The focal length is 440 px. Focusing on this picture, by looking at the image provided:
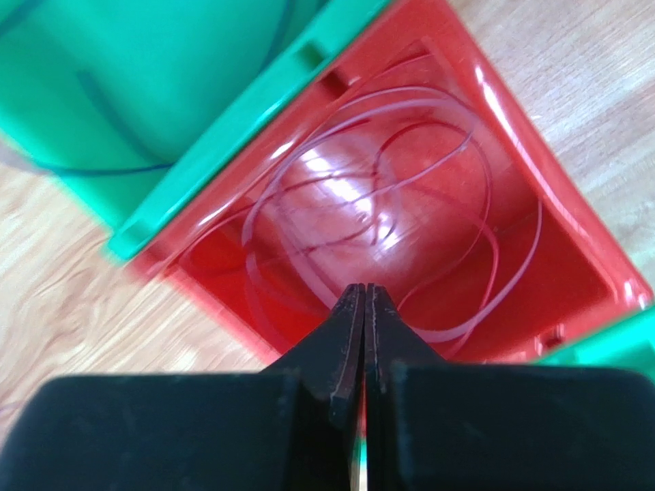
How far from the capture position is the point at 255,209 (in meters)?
0.23

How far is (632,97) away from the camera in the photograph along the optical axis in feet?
0.57

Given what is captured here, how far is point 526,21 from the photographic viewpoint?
0.17 meters

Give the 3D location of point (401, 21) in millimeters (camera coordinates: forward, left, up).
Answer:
(108, -19, 56)

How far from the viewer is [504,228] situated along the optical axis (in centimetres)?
20.8

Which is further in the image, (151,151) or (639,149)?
(151,151)

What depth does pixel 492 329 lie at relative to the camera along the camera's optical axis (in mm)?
163

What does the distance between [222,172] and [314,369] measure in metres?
0.08

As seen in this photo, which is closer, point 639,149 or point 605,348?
point 605,348

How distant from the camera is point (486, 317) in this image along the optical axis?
0.17 metres

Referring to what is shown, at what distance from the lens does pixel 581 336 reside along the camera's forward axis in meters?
0.14

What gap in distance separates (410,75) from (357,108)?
0.03 m

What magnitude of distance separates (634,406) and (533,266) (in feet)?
0.51

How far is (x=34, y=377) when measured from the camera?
0.35 m

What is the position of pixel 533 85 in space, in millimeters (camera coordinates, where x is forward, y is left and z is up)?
(179, -88, 68)

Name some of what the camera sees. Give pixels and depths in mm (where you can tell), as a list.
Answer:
- dark cable (106,172)
- red bin (589,256): 128 mm
- thin pinkish-red cable (376,171)

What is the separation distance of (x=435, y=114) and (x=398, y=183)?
0.120ft
